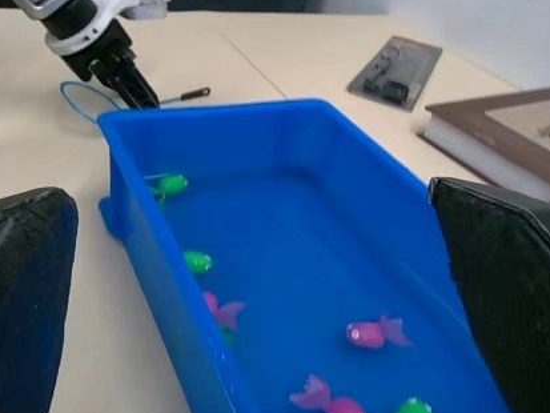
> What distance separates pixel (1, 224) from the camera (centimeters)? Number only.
7.0
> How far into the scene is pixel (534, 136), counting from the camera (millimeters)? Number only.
600
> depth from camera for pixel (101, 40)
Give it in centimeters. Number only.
43.7
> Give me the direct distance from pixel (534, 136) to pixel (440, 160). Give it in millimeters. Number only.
119
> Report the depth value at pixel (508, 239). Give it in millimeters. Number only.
78
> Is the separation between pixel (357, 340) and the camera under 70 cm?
Yes
